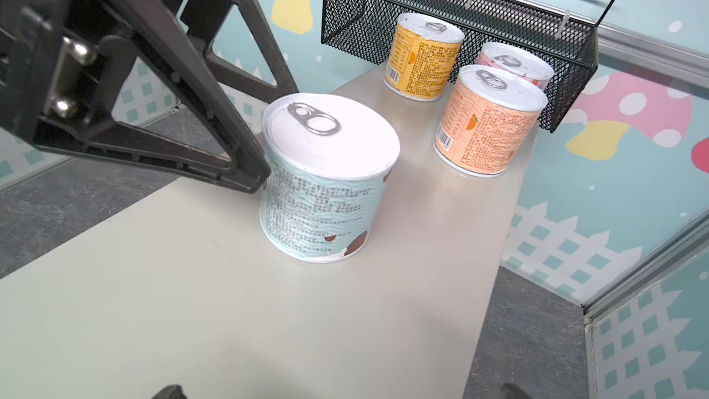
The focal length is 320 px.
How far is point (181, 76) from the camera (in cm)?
10.7
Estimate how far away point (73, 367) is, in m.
0.132
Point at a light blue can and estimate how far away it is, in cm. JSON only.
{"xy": [331, 143], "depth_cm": 16.5}
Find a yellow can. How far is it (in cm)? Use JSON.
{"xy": [428, 40], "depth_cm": 32.2}
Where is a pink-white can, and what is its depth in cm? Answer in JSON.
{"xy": [500, 55], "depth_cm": 32.4}
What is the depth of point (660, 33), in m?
0.445
